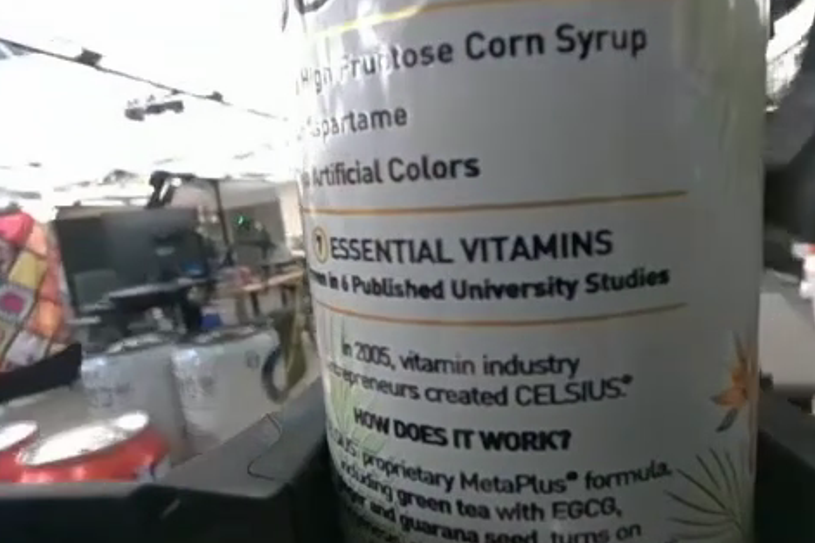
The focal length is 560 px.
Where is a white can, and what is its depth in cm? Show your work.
Position in the image: (128, 381)
Endpoints: (88, 407), (177, 395)
Apparent size = sqrt((177 - 88)^2 + (407 - 395)^2) = 90 px
Actual size: about 5.0 cm
Depth = focal length * actual size / apparent size = 560 * 5.0 / 90 = 31.1 cm
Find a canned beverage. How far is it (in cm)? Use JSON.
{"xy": [113, 448], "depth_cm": 25.8}
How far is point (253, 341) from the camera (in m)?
0.31
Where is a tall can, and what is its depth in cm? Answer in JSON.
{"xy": [528, 113], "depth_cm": 5.2}
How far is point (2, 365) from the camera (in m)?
4.70
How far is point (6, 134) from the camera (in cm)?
450.2
